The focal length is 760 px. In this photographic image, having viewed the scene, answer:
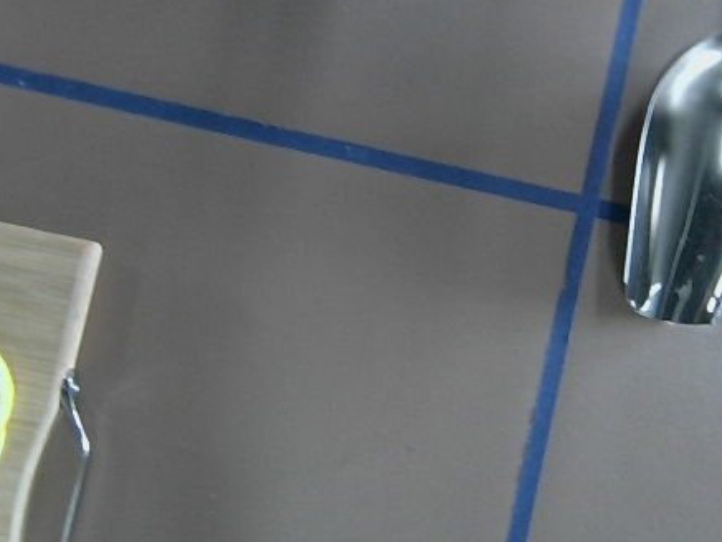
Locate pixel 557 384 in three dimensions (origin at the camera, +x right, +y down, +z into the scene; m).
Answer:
(0.100, 0.058, 0.395)

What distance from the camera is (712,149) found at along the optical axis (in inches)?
14.66

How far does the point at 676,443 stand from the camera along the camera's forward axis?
402 millimetres

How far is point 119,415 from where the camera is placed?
1.233ft

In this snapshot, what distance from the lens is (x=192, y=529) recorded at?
14.98 inches

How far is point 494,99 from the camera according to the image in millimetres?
389

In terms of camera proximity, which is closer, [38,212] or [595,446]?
[38,212]

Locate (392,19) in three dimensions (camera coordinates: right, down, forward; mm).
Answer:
(16, -128, 383)

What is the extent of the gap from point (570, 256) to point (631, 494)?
4.95 inches

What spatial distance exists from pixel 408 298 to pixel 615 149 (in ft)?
0.435

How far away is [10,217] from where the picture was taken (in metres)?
0.368

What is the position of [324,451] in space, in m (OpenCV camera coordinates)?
(-0.018, 0.090, 0.386)

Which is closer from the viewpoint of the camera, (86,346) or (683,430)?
(86,346)

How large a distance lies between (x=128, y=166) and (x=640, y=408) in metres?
0.287

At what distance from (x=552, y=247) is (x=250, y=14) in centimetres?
19.4

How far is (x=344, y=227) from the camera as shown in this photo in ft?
1.259

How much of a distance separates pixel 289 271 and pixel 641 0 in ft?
0.759

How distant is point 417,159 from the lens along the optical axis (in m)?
0.386

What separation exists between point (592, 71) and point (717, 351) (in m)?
0.159

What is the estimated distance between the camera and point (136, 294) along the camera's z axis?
37.5 cm

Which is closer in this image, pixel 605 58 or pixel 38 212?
pixel 38 212
